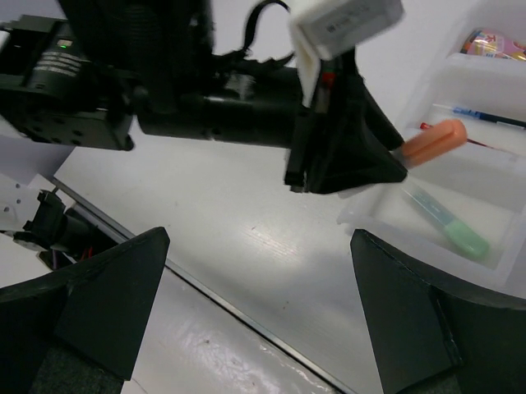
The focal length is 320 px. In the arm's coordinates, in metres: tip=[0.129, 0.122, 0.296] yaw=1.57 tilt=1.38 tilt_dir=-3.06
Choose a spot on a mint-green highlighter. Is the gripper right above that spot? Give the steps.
Mint-green highlighter: pixel (457, 231)
Going straight down, the gripper lands at: (358, 316)
Error right in the image ≈ 0.123 m
Error up in the image ≈ 0.084 m
Image right, in the arm's axes = (cos(yaw), sin(yaw)) = (cos(1.57), sin(1.57)) = (0.001, 1.000)
Image up, in the arm's axes = (-sin(yaw), cos(yaw)) = (-1.000, 0.001)
Move = error right * image right + error up * image up = 0.123 * (0.001, 1.000) + 0.084 * (-1.000, 0.001) = (-0.084, 0.123) m
New position = tip + move = (0.129, 0.122) + (-0.084, 0.123) = (0.045, 0.245) m
Distance to move = sqrt((-0.084)^2 + 0.123^2) = 0.149 m
Lined up (within 0.02 m)? 0.149 >= 0.02, so no
